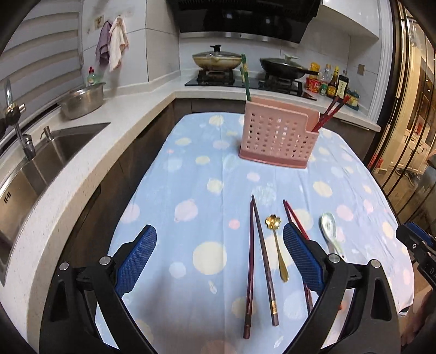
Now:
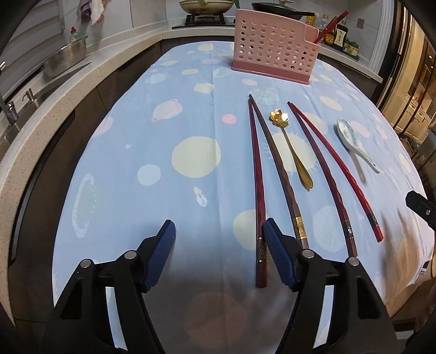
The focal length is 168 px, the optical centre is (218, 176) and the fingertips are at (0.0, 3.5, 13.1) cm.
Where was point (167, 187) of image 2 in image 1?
[190, 280]
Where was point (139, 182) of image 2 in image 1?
[170, 275]
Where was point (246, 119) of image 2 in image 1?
[247, 223]
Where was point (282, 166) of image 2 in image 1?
[268, 266]
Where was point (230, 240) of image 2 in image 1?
[230, 313]
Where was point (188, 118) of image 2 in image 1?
[203, 222]
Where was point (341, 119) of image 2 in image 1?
[326, 213]
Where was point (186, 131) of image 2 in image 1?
[201, 235]
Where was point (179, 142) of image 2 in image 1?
[197, 246]
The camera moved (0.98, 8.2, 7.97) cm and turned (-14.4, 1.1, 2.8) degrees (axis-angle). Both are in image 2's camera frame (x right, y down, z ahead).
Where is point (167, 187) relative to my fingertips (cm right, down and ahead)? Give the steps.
In image 1: (190, 280)
Lens distortion: too large to triangulate
Depth by eye ≈ 14.8 cm
Right of the camera ≈ -4.7 cm
Down from the camera ≈ 1.0 cm
From the fingertips = (right, down, depth) − fingertips = (-4.7, 1.0, 14.8) − (0.0, 3.5, 13.1) = (-4.7, -2.5, 1.7) cm
Would closing now pinch that exact spot? no
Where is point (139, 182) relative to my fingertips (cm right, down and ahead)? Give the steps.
In image 1: (170, 275)
Lens distortion: too large to triangulate
Depth by eye ≈ 14.9 cm
Right of the camera ≈ -7.7 cm
Down from the camera ≈ 0.6 cm
From the fingertips = (right, down, depth) − fingertips = (-7.7, 0.6, 14.9) − (0.0, 3.5, 13.1) = (-7.7, -2.9, 1.8) cm
Would closing now pinch that exact spot? no
